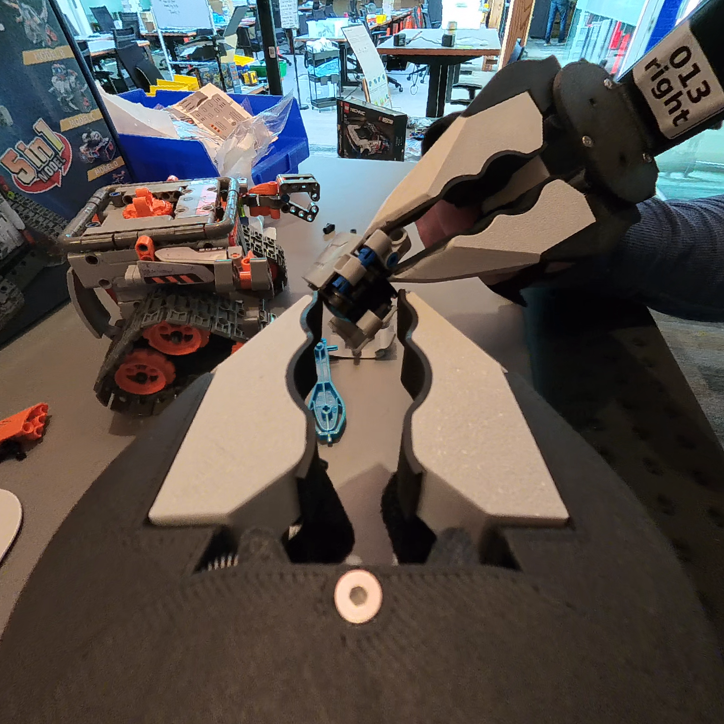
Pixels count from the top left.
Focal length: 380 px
Is the surface at (194, 235) further back in the scene than the surface at (238, 46)? Yes or no?
No
Between the surface at (476, 271) and the surface at (47, 231), what's the distance, in centimetres? No need to be exact.
37 cm
Quick one: depth of the surface at (170, 260), in centimetres? No need to be exact.
21 cm
What depth would a depth sensor at the camera report for the surface at (80, 150), in centimetres? No need to be exact.
33 cm
Estimate the distance from the camera to the surface at (476, 271). (Unit: centimetres) No need to be exact.
14 cm
Distance from camera: which is greater, the surface at (47, 231) or the surface at (362, 58)?
The surface at (362, 58)
